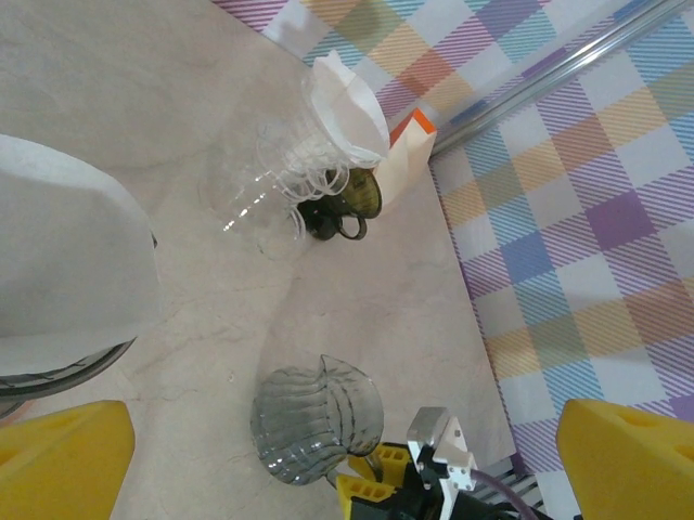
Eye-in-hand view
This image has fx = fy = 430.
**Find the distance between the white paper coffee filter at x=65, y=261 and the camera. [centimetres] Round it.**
20 cm

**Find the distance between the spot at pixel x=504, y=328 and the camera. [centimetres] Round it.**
87 cm

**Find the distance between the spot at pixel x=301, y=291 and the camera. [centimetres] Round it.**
52 cm

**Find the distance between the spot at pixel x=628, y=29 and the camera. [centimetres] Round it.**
78 cm

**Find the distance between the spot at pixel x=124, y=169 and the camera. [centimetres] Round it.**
40 cm

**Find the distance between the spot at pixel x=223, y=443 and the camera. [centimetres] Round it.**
37 cm

